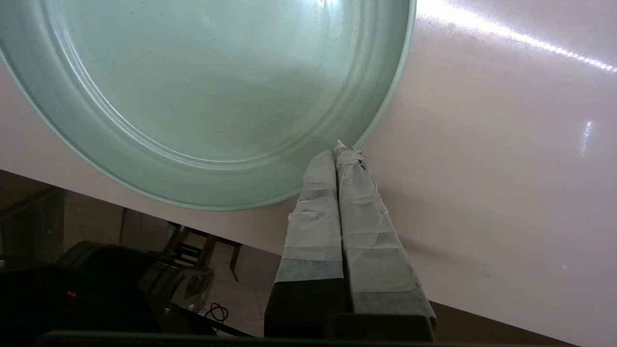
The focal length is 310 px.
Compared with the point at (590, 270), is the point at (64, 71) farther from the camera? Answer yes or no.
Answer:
no
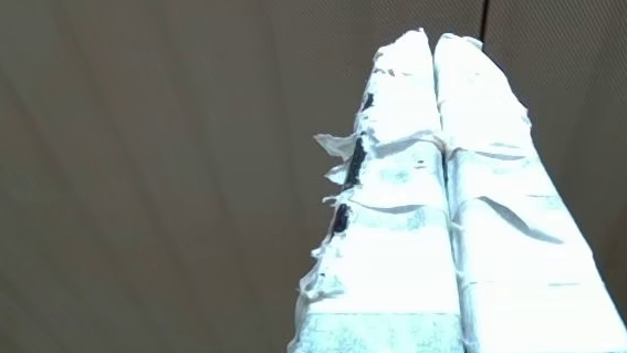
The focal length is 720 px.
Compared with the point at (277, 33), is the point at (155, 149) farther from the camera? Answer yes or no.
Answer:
yes
